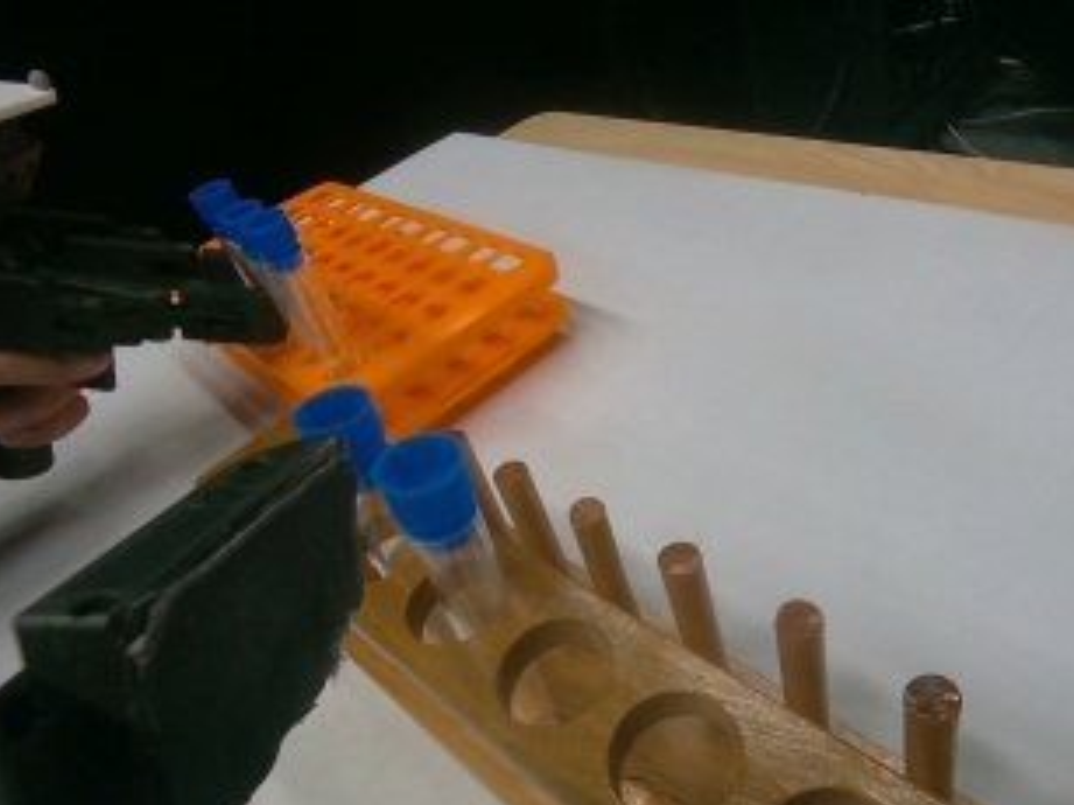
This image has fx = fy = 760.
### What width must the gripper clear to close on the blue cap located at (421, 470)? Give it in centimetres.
about 1.5cm

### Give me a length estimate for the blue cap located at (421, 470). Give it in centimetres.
about 2.1cm

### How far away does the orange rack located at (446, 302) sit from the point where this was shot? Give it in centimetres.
about 34.6cm

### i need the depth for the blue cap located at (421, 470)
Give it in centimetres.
about 14.0cm

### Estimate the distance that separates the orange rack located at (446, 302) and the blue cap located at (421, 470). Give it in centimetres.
about 22.2cm

